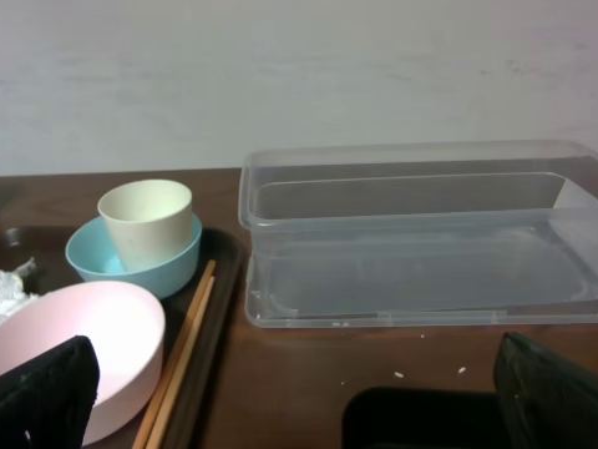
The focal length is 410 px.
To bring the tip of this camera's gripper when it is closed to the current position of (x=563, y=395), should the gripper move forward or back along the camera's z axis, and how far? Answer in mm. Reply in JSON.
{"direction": "back", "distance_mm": 21}

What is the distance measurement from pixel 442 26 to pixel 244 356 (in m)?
0.466

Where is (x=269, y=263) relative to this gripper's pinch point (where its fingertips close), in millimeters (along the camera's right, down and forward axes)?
(-19, -5, 212)

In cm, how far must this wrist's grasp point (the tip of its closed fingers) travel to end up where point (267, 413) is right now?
19.4

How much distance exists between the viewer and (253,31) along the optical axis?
516 millimetres

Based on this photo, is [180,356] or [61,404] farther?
[180,356]

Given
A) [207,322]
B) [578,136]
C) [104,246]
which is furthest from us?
[578,136]

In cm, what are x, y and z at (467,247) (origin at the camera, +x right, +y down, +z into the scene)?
(12.8, 1.7, 31.0)

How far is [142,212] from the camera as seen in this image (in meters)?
0.367

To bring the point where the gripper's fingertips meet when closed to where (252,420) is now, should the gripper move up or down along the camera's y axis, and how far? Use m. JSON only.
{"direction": "down", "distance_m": 0.093}

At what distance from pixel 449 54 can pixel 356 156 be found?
0.263 meters

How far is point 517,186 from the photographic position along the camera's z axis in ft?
1.329

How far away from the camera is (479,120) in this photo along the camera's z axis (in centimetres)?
57.9

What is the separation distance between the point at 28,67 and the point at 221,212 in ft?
1.109

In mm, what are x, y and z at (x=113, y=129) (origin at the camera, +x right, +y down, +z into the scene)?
(-269, -139, 578)

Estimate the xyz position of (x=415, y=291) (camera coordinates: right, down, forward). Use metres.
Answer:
(0.095, 0.054, 0.333)

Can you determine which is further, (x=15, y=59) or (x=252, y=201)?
(x=15, y=59)

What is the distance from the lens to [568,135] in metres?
0.592

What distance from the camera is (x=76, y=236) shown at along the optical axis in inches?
14.20

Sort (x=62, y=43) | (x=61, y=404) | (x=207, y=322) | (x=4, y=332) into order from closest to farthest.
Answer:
(x=61, y=404)
(x=4, y=332)
(x=207, y=322)
(x=62, y=43)

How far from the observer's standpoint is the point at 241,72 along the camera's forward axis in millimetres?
542

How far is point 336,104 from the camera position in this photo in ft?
1.854

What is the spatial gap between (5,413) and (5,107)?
646 millimetres

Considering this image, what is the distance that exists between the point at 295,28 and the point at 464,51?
8.74 inches

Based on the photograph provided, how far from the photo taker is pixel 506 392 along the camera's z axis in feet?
0.304

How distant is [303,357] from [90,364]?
22.9 centimetres

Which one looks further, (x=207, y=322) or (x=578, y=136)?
(x=578, y=136)
